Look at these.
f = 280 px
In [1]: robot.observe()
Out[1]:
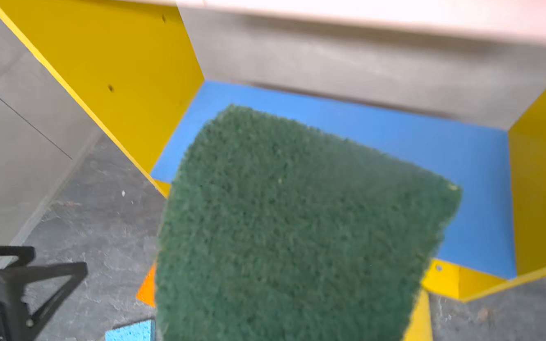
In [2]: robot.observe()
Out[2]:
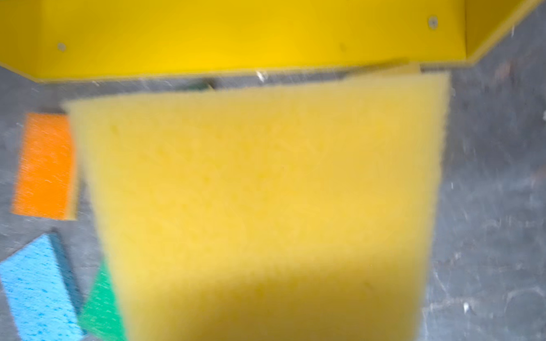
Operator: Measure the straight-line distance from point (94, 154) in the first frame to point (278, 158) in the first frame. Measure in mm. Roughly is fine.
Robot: 726
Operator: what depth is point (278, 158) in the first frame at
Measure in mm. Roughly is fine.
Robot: 73
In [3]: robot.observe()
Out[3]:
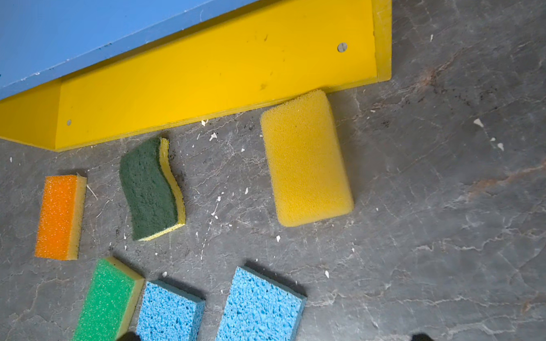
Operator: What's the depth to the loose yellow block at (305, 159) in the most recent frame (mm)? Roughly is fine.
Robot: 259
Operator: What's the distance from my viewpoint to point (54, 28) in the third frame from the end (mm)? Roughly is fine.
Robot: 270
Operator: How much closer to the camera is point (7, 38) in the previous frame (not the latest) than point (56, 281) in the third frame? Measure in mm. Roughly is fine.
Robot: 101
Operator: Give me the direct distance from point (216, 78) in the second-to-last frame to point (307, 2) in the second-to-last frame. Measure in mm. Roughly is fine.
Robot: 125
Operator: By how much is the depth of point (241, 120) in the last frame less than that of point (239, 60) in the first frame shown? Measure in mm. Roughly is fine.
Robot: 131
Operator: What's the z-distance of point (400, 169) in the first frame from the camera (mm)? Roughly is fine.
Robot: 70
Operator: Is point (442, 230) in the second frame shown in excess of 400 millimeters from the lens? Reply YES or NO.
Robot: NO
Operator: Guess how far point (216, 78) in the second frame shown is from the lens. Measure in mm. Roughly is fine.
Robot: 325
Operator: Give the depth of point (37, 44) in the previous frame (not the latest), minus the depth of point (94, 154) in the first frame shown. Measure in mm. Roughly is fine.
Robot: -316
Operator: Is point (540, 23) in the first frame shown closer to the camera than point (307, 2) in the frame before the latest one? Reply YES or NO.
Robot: YES
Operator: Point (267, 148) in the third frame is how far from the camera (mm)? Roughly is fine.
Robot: 279
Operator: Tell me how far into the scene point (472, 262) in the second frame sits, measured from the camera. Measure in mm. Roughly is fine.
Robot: 258
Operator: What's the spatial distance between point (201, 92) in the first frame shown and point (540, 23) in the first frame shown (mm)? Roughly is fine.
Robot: 458
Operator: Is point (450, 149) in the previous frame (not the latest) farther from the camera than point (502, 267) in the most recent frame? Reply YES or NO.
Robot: YES
